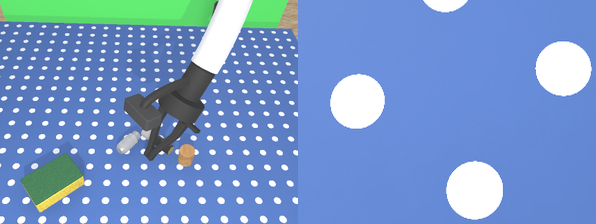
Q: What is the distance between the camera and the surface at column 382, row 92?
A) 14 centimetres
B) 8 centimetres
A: A) 14 centimetres
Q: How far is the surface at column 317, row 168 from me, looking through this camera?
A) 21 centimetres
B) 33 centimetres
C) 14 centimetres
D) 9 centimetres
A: C) 14 centimetres
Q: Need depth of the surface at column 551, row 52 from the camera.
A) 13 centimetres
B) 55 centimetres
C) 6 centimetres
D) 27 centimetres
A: A) 13 centimetres
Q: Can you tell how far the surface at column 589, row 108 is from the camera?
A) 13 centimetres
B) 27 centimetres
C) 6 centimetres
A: A) 13 centimetres
